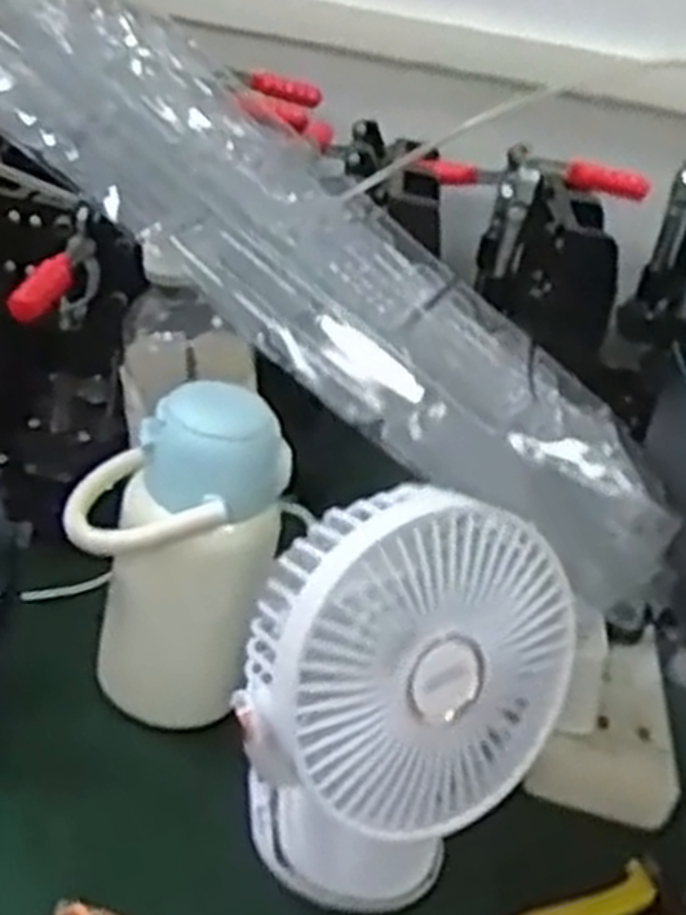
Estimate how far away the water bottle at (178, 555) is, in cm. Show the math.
Endpoints: (231, 383), (131, 720)
True size ≈ 18.6 cm
Size in pixels = √((231 - 131)² + (720 - 383)²) = 352 px
Focal length ≈ 1200 px
Depth = focal length × true size / size in pixels = 1200 × 18.6 / 352 = 63.4 cm
